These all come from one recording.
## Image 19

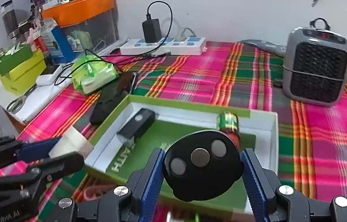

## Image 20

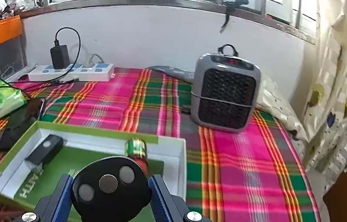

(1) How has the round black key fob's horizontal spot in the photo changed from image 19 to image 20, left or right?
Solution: Left
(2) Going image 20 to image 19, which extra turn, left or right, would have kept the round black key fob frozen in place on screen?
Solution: Right
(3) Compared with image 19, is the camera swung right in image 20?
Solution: Yes
